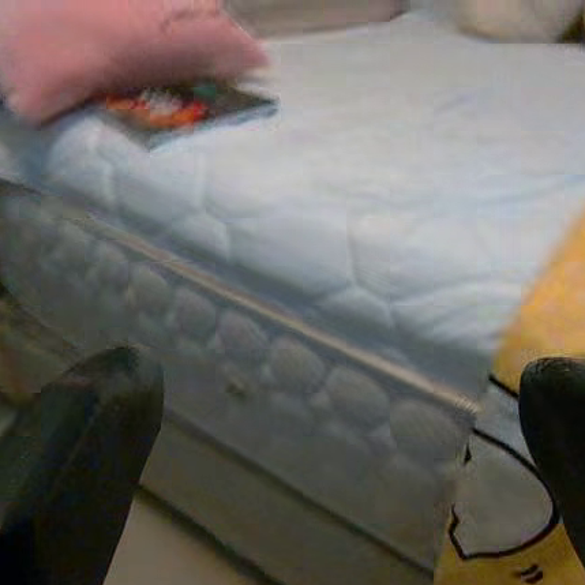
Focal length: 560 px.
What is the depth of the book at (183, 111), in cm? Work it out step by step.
True size: about 19.3 cm
Endpoints: (120, 124), (261, 95)
Apparent size = sqrt((261 - 120)^2 + (124 - 95)^2) = 144 px
Depth = focal length * true size / apparent size = 560 * 19.3 / 144 = 75.1 cm
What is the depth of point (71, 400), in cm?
7.3
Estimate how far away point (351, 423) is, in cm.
49.7
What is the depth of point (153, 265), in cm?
58.5
